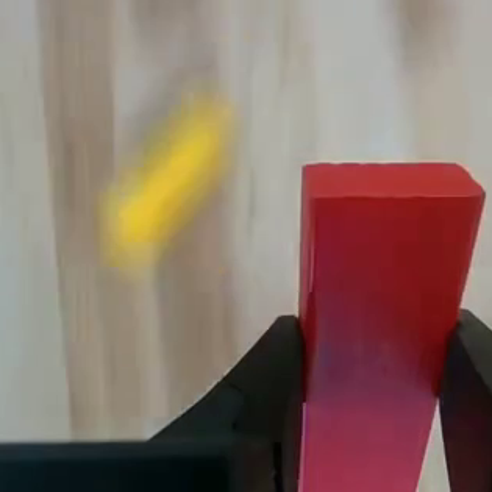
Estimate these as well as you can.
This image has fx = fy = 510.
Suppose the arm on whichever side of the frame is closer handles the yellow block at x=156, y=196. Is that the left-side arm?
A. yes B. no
A.
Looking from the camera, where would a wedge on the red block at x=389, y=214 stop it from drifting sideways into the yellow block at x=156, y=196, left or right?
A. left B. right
A.
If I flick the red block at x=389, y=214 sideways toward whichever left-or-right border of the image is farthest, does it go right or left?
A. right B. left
B.
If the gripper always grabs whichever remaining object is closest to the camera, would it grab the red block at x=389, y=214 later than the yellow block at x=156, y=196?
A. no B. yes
A.
